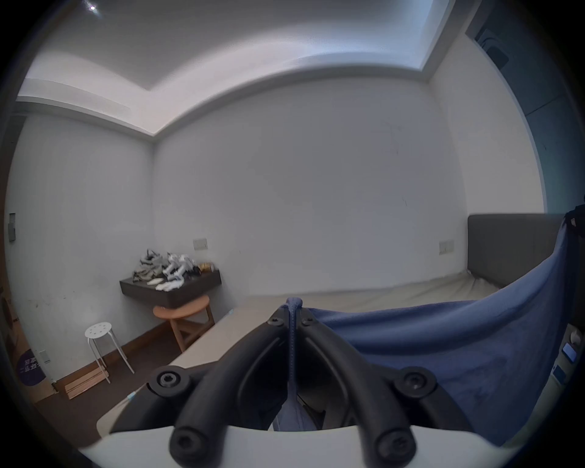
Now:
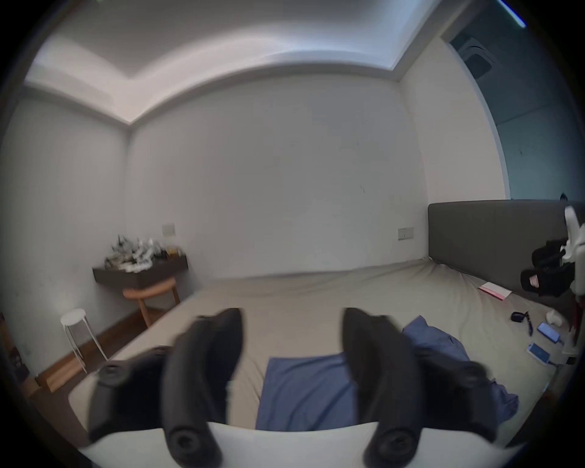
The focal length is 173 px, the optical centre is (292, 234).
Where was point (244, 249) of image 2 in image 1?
[281, 266]
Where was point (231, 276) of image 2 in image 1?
[266, 293]
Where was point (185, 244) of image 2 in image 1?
[218, 259]
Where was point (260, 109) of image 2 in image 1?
[291, 118]
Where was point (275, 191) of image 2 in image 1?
[314, 205]
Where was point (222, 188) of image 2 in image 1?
[256, 202]
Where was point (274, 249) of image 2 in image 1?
[313, 266]
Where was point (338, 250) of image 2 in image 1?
[379, 267]
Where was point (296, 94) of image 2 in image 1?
[329, 101]
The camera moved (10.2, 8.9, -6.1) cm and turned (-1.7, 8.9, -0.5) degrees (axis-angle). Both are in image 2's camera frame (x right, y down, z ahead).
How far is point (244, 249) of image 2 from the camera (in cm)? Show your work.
In image 1: (281, 266)
Lens distortion: small
Corrected for the turn = (281, 266) rotated by (1.7, -8.9, 0.5) degrees = (253, 261)
Disparity in y = 261 - 249 = 12 px
Pixels from centre = 261 - 234 = 27 px
Depth = (focal length * move down - pixels from centre * move ahead) / disparity = (173 * 8.9 - 27 * (-6.1)) / 12 = (1539.7 - (-164.7)) / 12 = 1704.4 / 12 = 142.0 cm
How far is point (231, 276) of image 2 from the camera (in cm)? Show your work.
In image 1: (266, 293)
Lens distortion: small
Corrected for the turn = (266, 293) rotated by (1.7, -8.9, 0.5) degrees = (238, 289)
Disparity in y = 289 - 276 = 13 px
Pixels from centre = 289 - 234 = 55 px
Depth = (focal length * move down - pixels from centre * move ahead) / disparity = (173 * 8.9 - 55 * (-6.1)) / 13 = (1539.7 - (-335.5)) / 13 = 1875.2 / 13 = 144.2 cm
